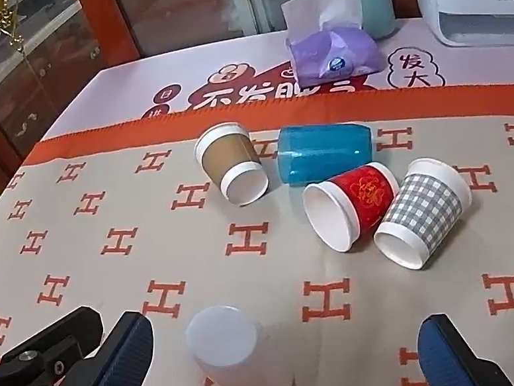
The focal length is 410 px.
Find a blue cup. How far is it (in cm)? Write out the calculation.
Pixel: (317, 152)
Opposite edges: (278, 156), (372, 152)
Size in the image = sqrt((372 - 278)^2 + (156 - 152)^2) = 94 px
Real size ≈ 10.9 cm
Depth = focal length * real size / size in the image = 410 * 10.9 / 94 = 47.5 cm
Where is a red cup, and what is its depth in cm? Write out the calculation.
Pixel: (346, 206)
Opposite edges: (342, 173), (364, 234)
Size in the image = sqrt((364 - 342)^2 + (234 - 173)^2) = 65 px
Real size ≈ 6.4 cm
Depth = focal length * real size / size in the image = 410 * 6.4 / 65 = 40.4 cm
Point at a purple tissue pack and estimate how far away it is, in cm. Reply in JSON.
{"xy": [335, 53], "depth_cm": 62.4}
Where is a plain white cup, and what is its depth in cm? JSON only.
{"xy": [232, 349], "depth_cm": 27.7}
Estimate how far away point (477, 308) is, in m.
0.35
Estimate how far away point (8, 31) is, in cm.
92.1
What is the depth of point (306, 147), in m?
0.47
